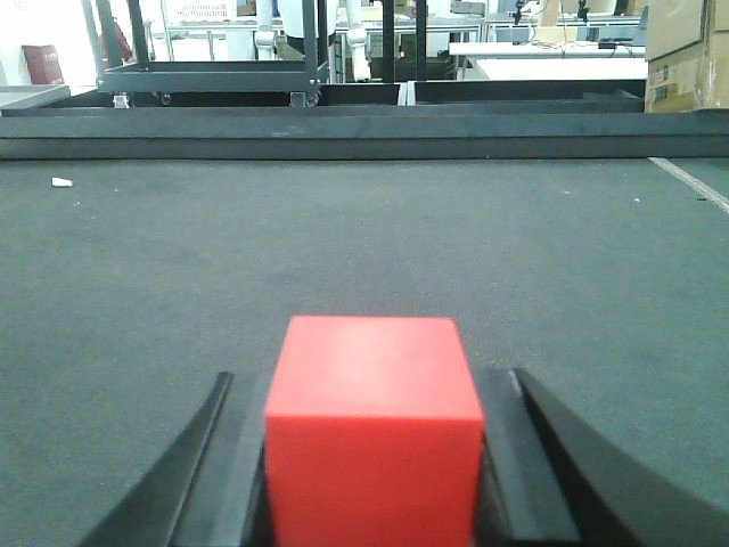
(1) Could you check which is nearer to the camera, the cardboard box at (682,50) or the dark mat at (365,251)?
(A) the dark mat
(B) the cardboard box
Solution: A
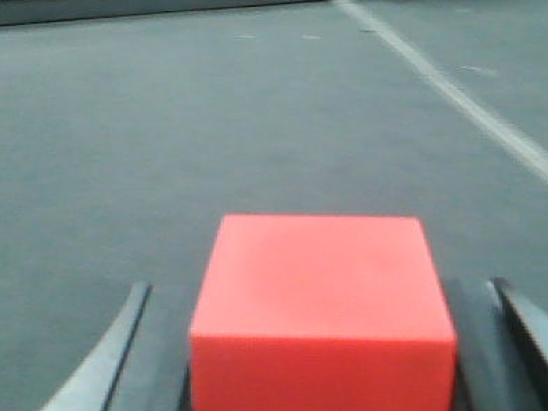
(2) Could you check which is nearer to the camera, the surface at (381,51) or the surface at (511,251)?
(A) the surface at (511,251)
(B) the surface at (381,51)
Solution: A
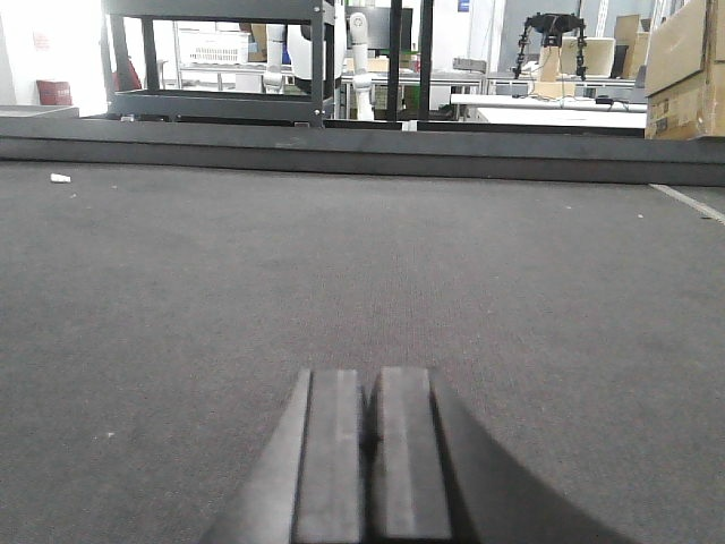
(3) Could you check which is nearer to the camera, the surface at (335,186) or the surface at (604,390)?
(A) the surface at (604,390)
(B) the surface at (335,186)
Solution: A
